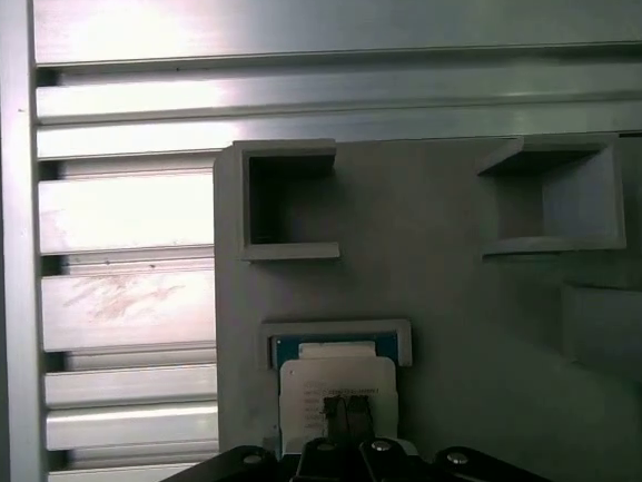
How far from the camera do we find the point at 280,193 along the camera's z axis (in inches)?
7.08

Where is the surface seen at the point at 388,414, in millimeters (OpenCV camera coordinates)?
(25, 63, 160)

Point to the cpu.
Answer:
(335, 367)

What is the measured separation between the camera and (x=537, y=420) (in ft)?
0.587

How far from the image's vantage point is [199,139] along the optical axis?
0.186 metres

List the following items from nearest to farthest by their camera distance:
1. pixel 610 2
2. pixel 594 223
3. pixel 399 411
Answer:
pixel 594 223 < pixel 399 411 < pixel 610 2

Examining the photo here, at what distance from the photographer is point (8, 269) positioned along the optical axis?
0.180m

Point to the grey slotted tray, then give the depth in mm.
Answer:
[453, 314], 179 mm

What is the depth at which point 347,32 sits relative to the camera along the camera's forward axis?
0.190m

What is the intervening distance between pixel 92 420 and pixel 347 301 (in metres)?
0.116

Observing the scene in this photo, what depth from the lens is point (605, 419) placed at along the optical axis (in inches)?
7.09

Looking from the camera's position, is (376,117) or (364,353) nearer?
(364,353)

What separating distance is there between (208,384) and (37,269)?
0.086 metres

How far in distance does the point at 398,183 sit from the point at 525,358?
0.089 metres

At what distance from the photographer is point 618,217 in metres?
0.143

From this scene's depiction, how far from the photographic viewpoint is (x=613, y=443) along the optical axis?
0.180 m

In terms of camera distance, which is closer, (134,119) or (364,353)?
(364,353)

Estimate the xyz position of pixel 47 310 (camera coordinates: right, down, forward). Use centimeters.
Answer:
(-11.3, 2.9, 18.0)

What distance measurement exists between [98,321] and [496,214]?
17.0cm
